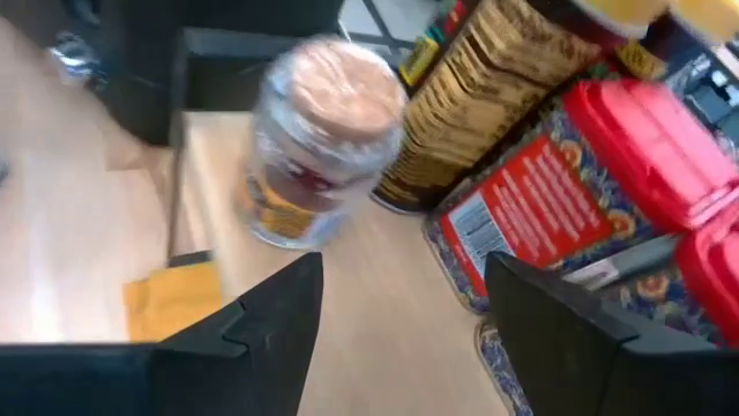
move needed by the fingertips to reach the cork-topped jar @ [325, 146], gripper frame
Give it in millimeters.
21mm left, 38mm up, 5mm back.
How would the gripper need to translate, in its own coordinates, for its tips to touch the yellow cloth @ [176, 298]? Give it in millimeters.
129mm left, 78mm down, 100mm forward.
